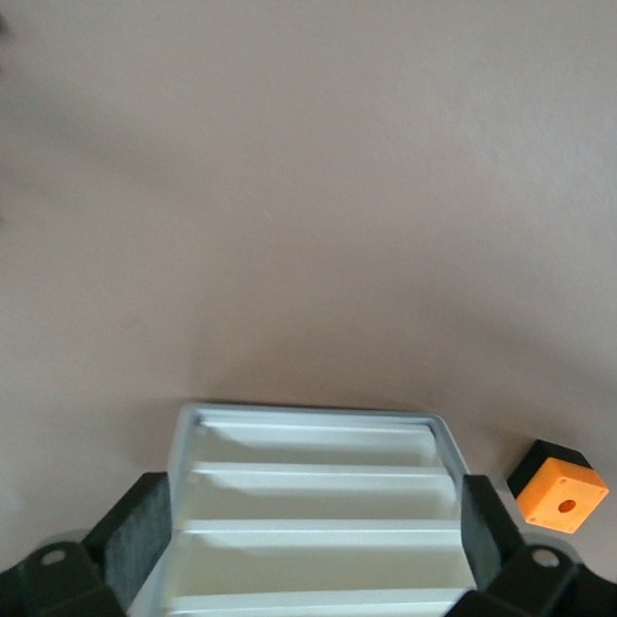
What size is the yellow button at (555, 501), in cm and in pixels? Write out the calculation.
Physical size ≈ 8.8 cm
Opposite edges: (536, 525), (584, 468)
Size in the image = √((584 − 536)² + (525 − 468)²) = 75 px
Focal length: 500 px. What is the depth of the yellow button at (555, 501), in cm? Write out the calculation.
Depth = focal length × physical size / size in the image = 500 × 8.8 / 75 = 58.7 cm
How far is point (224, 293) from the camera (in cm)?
47.9
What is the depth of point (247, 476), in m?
0.464
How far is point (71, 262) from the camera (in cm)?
45.1
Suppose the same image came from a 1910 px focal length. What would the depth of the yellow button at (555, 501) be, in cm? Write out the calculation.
Depth = focal length × physical size / size in the image = 1910 × 8.8 / 75 = 224.1 cm
